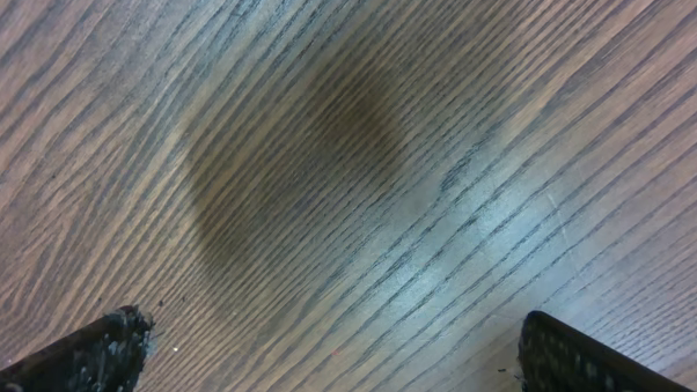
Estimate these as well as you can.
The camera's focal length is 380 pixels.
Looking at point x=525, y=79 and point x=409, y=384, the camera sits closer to point x=525, y=79.
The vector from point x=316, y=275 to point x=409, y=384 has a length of 3.0 inches.
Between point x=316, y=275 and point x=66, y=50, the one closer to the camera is point x=66, y=50.
